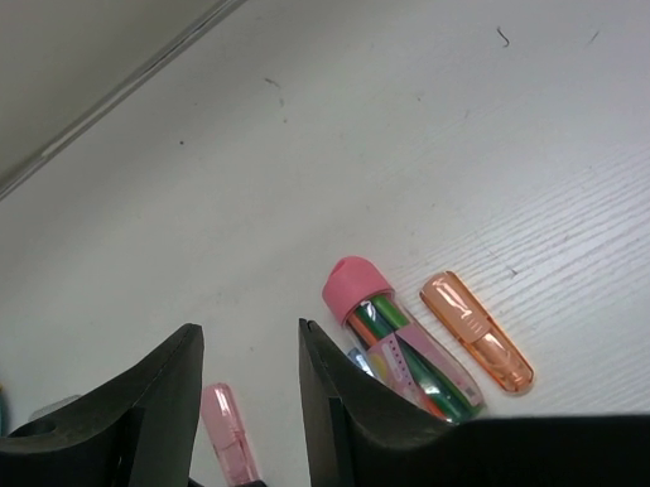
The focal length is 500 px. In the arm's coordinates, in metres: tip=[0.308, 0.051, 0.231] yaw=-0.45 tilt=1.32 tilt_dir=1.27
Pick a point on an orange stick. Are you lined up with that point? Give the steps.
Orange stick: pixel (476, 333)
Spot straight below the gripper: (424, 409)
Gap right in the picture ≈ 0.039 m
Gap up in the picture ≈ 0.040 m
Picture right, in the arm's axes = (cos(yaw), sin(yaw)) = (cos(-0.45), sin(-0.45)) = (0.900, -0.435)
Picture up, in the arm's axes = (-sin(yaw), cos(yaw)) = (0.435, 0.900)
Move = gap right × picture right + gap up × picture up = 0.039 × (0.900, -0.435) + 0.040 × (0.435, 0.900) = (0.052, 0.019) m
Goal = tip + move = (0.308, 0.051) + (0.052, 0.019) = (0.360, 0.070) m
Distance to move = √(0.052² + 0.019²) = 0.055 m
Lined up (within 0.02 m)? 0.055 ≥ 0.02, so no
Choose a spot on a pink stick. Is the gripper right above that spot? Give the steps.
Pink stick: pixel (225, 432)
Spot straight below the gripper: (424, 409)
Gap right in the picture ≈ -0.144 m
Gap up in the picture ≈ -0.007 m
Picture right, in the arm's axes = (cos(yaw), sin(yaw)) = (cos(-0.45), sin(-0.45)) = (0.900, -0.435)
Picture up, in the arm's axes = (-sin(yaw), cos(yaw)) = (0.435, 0.900)
Move = gap right × picture right + gap up × picture up = -0.144 × (0.900, -0.435) + (-0.007) × (0.435, 0.900) = (-0.133, 0.056) m
Goal = tip + move = (0.308, 0.051) + (-0.133, 0.056) = (0.175, 0.107) m
Distance to move = √((-0.133)² + 0.056²) = 0.144 m
Lined up (within 0.02 m)? 0.144 ≥ 0.02, so no
